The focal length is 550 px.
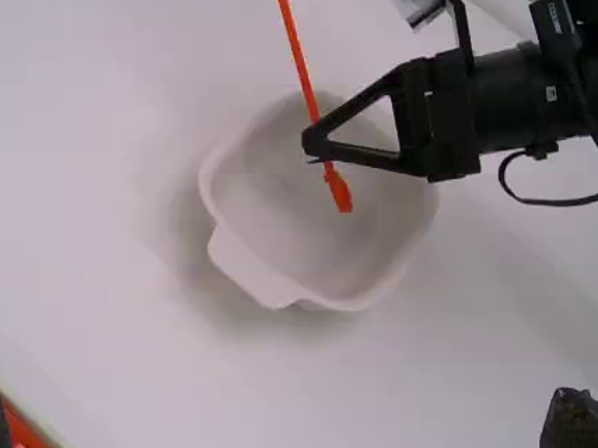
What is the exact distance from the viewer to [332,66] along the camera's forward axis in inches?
21.81

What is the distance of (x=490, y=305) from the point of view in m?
0.442

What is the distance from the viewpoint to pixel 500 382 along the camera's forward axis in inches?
15.60

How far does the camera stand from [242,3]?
0.554 meters

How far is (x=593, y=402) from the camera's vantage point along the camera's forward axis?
87mm

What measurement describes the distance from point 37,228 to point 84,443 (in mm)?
124

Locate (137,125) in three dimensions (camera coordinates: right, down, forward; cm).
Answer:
(-11.7, -7.1, 39.0)

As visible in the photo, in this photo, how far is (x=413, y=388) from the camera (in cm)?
35.9

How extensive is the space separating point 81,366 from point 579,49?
0.301 metres

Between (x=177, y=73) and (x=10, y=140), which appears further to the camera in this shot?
(x=177, y=73)

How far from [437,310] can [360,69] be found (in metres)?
0.283

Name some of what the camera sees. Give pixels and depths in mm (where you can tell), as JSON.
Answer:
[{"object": "bowl", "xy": [279, 275], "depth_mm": 311}, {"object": "tie", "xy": [296, 44]}]

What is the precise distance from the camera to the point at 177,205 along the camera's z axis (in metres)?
0.362

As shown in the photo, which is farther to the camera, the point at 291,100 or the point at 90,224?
the point at 291,100

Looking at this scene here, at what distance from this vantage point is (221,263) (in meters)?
0.296

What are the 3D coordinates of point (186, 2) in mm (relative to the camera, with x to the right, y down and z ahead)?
(-107, -210, 512)

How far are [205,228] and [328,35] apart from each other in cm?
32.3

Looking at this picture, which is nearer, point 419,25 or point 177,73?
point 419,25
